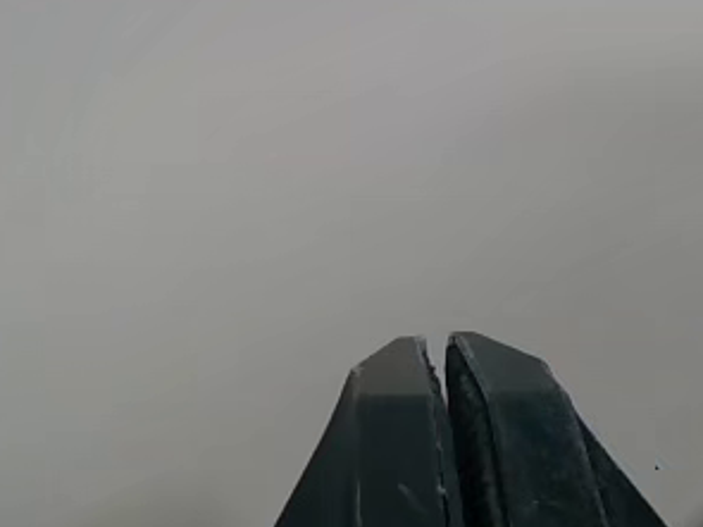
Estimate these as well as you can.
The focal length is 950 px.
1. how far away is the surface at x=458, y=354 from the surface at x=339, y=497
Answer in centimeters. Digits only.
2.0
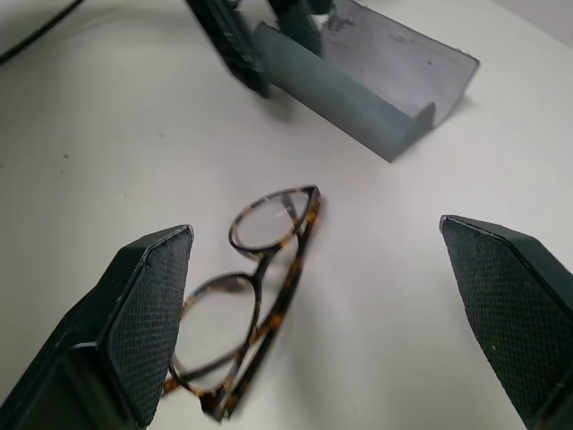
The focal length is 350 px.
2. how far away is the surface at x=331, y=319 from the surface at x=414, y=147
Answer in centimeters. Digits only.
15.7
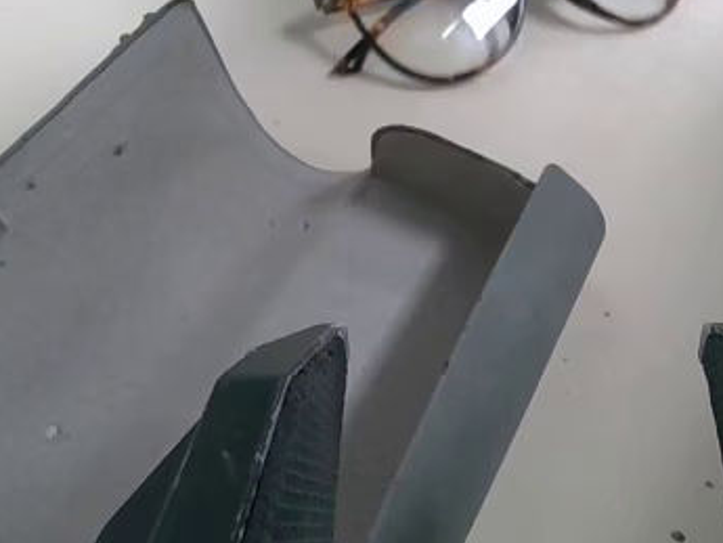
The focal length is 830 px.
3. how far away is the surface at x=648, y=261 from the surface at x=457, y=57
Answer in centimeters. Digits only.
8.7
